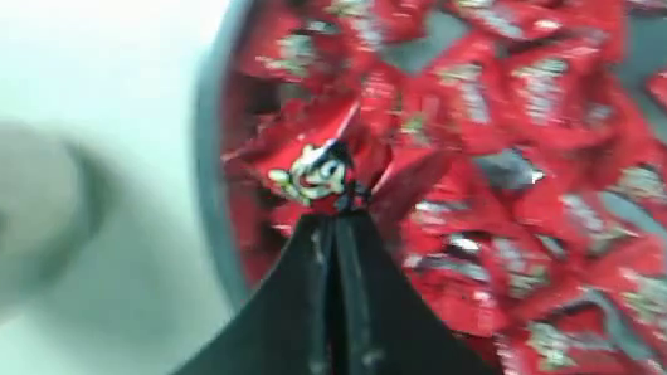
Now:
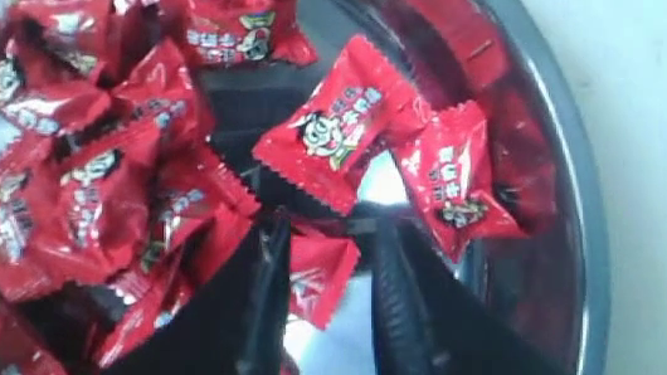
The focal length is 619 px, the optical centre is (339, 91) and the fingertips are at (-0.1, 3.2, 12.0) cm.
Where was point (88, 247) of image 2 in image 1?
[543, 124]
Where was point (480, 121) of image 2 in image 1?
out of view
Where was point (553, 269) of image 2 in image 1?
out of view
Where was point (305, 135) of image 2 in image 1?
out of view
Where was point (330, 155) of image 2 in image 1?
out of view
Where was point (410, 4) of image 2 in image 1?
out of view
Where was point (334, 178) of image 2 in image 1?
out of view
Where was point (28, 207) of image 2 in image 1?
[487, 88]
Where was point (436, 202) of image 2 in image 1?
out of view
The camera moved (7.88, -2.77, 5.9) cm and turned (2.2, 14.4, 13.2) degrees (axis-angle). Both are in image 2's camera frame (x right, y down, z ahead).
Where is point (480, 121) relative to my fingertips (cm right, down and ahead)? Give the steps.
Same point in image 1: out of view, so can't triangulate
Depth by eye ≈ 17.2 cm
Right of the camera = (x - centre x) · depth / focal length = (480 - 339) · 17.2 / 619 = 3.9 cm
Down from the camera = (y - centre y) · depth / focal length = (121 - 91) · 17.2 / 619 = 0.8 cm
Offset = (right, down, depth) - fingertips = (3.9, 0.8, 17.2) - (-0.1, 3.2, 12.0) = (4.0, -2.4, 5.2) cm
Would closing now pinch that exact spot? no
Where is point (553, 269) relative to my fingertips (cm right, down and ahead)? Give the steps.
Same point in image 1: out of view, so can't triangulate
Depth by eye ≈ 16.1 cm
Right of the camera = (x - centre x) · depth / focal length = (553 - 339) · 16.1 / 619 = 5.6 cm
Down from the camera = (y - centre y) · depth / focal length = (269 - 91) · 16.1 / 619 = 4.6 cm
Offset = (right, down, depth) - fingertips = (5.6, 4.6, 16.1) - (-0.1, 3.2, 12.0) = (5.7, 1.4, 4.1) cm
Would closing now pinch that exact spot? no
